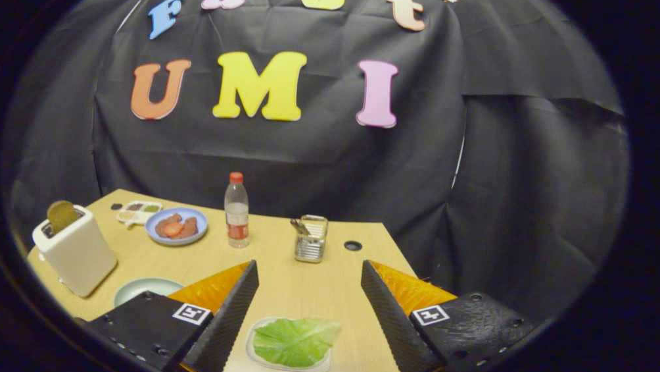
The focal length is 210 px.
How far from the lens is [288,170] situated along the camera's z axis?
82.7 centimetres

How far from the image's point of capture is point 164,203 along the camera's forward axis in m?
0.639

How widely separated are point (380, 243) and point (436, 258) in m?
0.455

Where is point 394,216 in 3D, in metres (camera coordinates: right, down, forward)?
(0.297, 0.163, 0.943)

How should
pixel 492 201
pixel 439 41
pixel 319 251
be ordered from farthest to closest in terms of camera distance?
pixel 439 41
pixel 492 201
pixel 319 251

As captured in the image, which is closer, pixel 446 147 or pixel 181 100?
pixel 181 100

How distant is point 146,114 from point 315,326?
1.087 meters

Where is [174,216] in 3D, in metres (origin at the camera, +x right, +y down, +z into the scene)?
(-0.505, 0.129, 0.552)

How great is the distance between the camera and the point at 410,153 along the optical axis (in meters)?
0.861

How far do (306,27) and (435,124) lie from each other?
0.737 m

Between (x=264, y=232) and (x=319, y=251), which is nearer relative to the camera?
(x=319, y=251)

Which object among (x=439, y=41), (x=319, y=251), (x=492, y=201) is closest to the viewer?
(x=319, y=251)

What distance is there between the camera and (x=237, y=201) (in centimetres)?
48.5

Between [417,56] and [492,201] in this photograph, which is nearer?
[492,201]

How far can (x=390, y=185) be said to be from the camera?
90.2 centimetres

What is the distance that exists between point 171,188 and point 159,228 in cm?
36.7

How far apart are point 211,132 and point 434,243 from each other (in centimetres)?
115.3

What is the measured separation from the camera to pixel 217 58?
624 millimetres

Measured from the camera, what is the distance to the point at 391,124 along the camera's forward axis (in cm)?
81.1

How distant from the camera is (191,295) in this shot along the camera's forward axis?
8.2 cm

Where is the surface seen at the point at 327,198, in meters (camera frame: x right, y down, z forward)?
(-0.012, 0.060, 0.889)

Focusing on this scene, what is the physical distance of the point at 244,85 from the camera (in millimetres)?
691

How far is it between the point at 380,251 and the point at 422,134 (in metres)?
0.586
